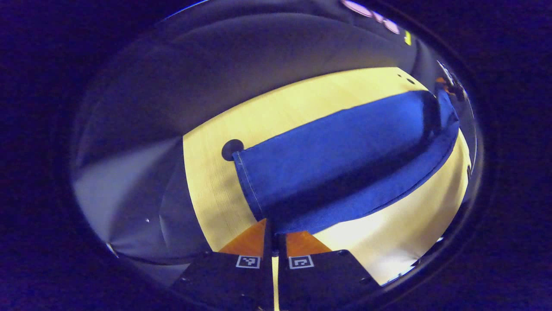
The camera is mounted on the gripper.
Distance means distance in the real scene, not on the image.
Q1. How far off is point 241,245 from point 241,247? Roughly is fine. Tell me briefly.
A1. About 4mm.

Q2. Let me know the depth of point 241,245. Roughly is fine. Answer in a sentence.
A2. It's about 82mm away.

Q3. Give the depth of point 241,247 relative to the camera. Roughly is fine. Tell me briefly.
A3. Maybe 78mm.

